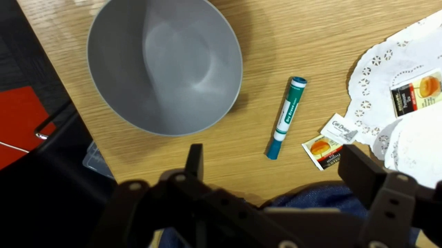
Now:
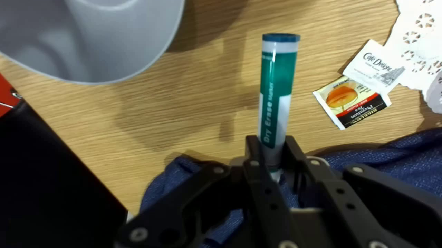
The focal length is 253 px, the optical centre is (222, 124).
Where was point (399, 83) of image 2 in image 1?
[355, 140]
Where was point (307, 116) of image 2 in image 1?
[298, 160]
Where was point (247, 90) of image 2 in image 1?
[257, 141]
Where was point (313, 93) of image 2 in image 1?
[302, 145]
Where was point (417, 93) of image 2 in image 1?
[367, 146]
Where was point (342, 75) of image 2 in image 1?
[320, 133]
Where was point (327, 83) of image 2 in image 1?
[310, 138]
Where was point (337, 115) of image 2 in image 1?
[317, 160]
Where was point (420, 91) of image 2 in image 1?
[368, 145]
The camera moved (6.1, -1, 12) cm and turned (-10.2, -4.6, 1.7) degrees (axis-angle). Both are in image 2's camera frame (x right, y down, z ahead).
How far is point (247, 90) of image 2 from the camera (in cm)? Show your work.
Same point in image 1: (257, 141)
Lens distortion: small
Without the rotation = (257, 141) rotated by (10.2, 4.6, -1.7) degrees = (278, 94)
Disparity in x = 278 - 247 = 31 px
Pixels from centre = 278 - 222 = 56 px
Depth = (focal length * move right - pixels from centre * move ahead) / disparity = (253 * 6.1 - 56 * 12) / 31 = (1543.3 - 672) / 31 = 871.3 / 31 = 28.1 cm
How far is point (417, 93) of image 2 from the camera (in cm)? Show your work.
Same point in image 1: (367, 146)
Lens distortion: small
Without the rotation = (367, 146) rotated by (10.2, 4.6, -1.7) degrees = (396, 96)
Disparity in x = 396 - 417 = -21 px
Pixels from centre = 396 - 222 = 174 px
Depth = (focal length * move right - pixels from centre * move ahead) / disparity = (253 * 6.1 - 174 * 12) / (-21) = (1543.3 - 2088) / (-21) = -544.7 / (-21) = 25.9 cm
